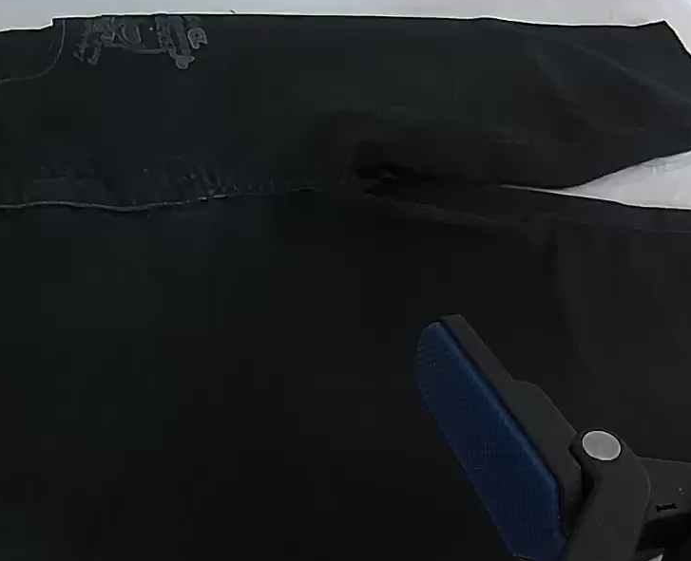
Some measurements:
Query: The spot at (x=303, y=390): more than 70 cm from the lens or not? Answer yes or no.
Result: No
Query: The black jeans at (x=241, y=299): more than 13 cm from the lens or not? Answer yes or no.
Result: Yes
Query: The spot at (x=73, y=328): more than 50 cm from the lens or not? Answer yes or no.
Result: No
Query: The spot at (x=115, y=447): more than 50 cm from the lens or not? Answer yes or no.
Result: No
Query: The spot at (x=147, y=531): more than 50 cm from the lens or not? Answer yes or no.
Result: No
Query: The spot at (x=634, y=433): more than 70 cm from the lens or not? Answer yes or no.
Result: No
